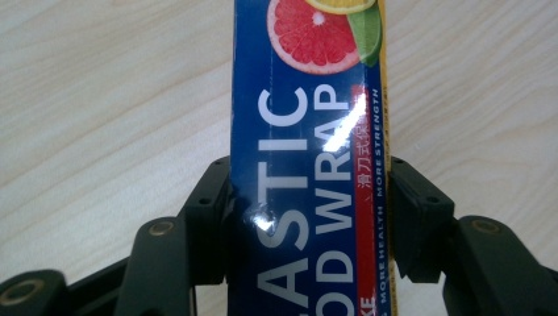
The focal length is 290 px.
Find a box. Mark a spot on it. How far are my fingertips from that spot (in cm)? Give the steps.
Where the fingertips would meet: pixel (303, 177), depth ≈ 11.4 cm
Box: pixel (307, 220), depth ≈ 8.0 cm
Forward = object depth − fingertip depth = 8.0 − 11.4 = -3.4 cm
Right of the fingertips ≈ -0.2 cm
Down from the fingertips ≈ 1.0 cm
Distance = √(forward² + right² + down²) = √((-3.4)² + (-0.2)² + 1.0²) = 3.5 cm
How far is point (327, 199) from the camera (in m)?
0.08
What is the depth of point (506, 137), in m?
0.15
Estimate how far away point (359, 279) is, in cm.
7.6
